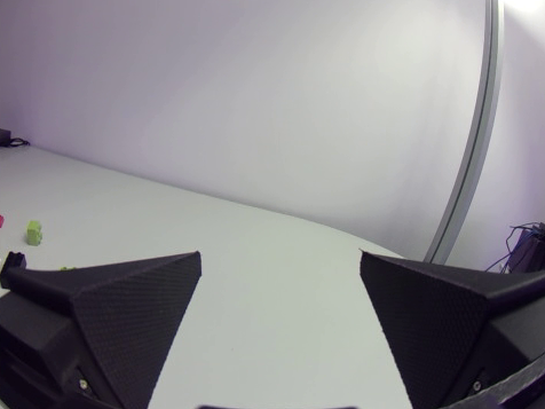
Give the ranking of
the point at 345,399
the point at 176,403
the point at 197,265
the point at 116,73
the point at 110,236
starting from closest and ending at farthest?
the point at 197,265 < the point at 176,403 < the point at 345,399 < the point at 110,236 < the point at 116,73

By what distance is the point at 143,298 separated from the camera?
0.068 meters

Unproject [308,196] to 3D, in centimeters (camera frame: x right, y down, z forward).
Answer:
(11.4, -2.5, 82.1)

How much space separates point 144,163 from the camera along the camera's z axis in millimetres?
772

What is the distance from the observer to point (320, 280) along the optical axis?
0.486m

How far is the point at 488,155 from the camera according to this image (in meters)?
0.811

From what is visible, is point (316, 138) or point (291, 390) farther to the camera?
point (316, 138)

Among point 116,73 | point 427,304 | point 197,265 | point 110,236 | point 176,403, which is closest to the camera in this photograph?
point 427,304

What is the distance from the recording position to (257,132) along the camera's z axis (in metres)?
0.754

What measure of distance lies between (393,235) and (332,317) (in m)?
0.610

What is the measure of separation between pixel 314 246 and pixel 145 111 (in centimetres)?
64.5

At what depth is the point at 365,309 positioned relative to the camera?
41.8 centimetres

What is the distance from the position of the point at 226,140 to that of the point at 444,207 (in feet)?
2.748

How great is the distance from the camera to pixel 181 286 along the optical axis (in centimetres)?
9.3

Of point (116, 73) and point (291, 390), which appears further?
point (116, 73)

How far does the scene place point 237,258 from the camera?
0.493m

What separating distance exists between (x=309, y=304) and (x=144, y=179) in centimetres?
64.5

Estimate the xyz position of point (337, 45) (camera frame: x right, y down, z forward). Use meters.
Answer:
(0.194, -0.485, 0.673)

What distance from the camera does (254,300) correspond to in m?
0.384

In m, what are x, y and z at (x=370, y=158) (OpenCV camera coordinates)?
(0.314, -0.146, 0.788)

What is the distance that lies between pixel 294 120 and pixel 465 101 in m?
0.670

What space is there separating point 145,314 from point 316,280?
0.447m

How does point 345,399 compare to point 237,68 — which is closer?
point 345,399
